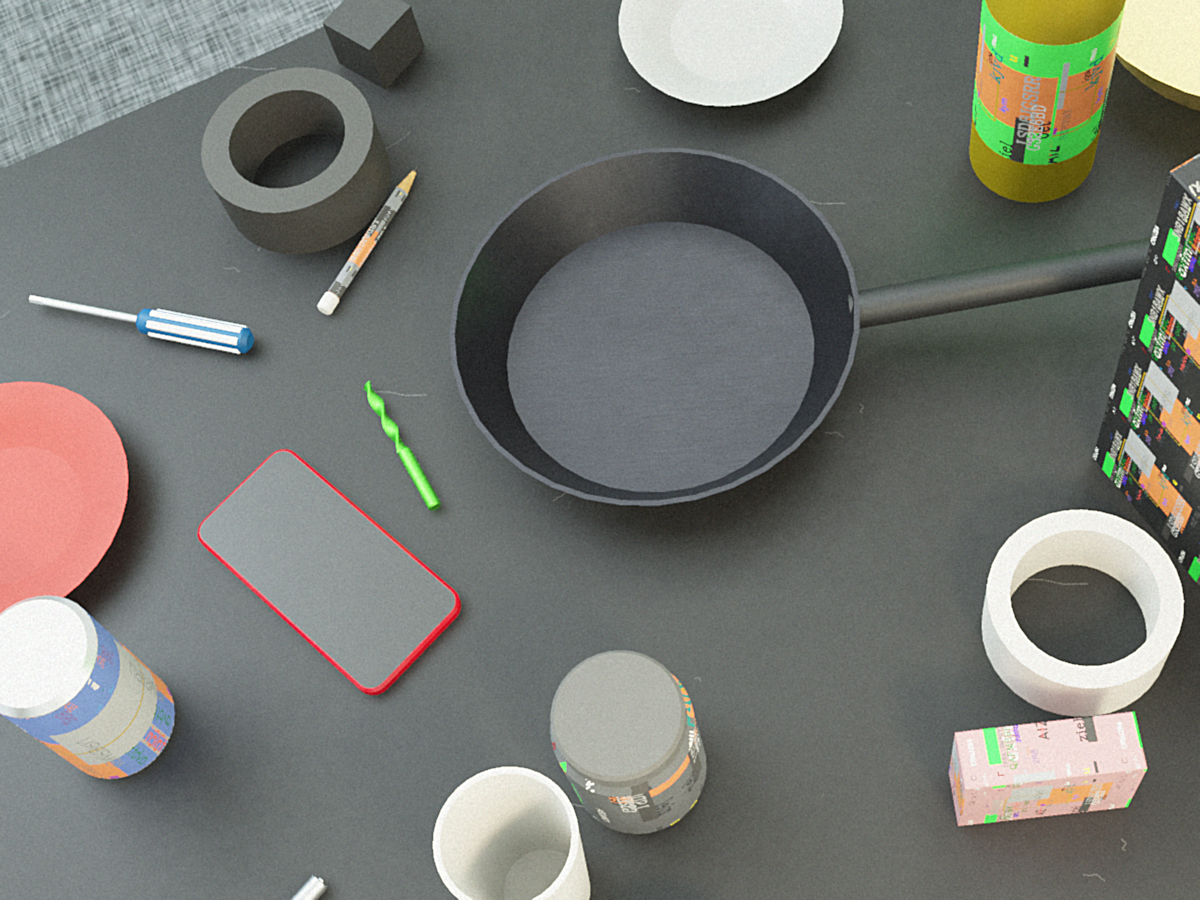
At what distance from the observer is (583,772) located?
0.858m

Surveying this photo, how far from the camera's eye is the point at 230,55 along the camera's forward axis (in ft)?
6.656

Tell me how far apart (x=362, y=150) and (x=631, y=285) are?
19.0cm

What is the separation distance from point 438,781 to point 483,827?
0.294 feet

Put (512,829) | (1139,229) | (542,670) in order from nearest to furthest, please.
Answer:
1. (512,829)
2. (542,670)
3. (1139,229)

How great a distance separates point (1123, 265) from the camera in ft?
3.192

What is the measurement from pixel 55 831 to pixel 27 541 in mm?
181

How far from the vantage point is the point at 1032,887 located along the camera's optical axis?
902 mm

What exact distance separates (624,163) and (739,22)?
0.155 meters

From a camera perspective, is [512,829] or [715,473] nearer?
[512,829]

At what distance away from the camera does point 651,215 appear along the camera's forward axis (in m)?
1.102

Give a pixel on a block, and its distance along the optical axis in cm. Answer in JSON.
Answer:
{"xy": [374, 38], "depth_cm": 115.0}

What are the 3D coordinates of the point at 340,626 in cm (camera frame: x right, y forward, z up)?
(-14.8, 100.8, -10.1)

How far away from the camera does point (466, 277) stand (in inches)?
41.59

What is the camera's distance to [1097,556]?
3.140 ft

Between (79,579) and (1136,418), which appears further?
(79,579)

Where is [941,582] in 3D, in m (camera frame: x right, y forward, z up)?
(0.190, 0.980, -0.074)

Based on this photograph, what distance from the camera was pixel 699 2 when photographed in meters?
1.176
